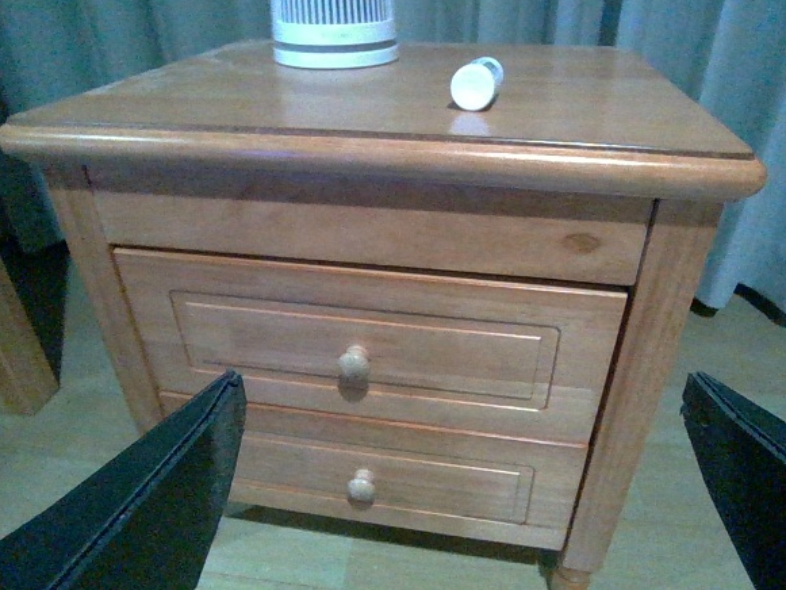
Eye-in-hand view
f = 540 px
Of the nightstand located at (391, 145) and the shallower drawer located at (378, 474), which do my fingertips lie closer to?

My pick is the nightstand.

What distance along the pointing axis separates the jaws from the taller drawer located at (370, 340) in mm?

Approximately 255 mm.

how much left or right till im lined up with the taller drawer located at (370, 340)
(in mm)

About 45 mm to the left, I think.

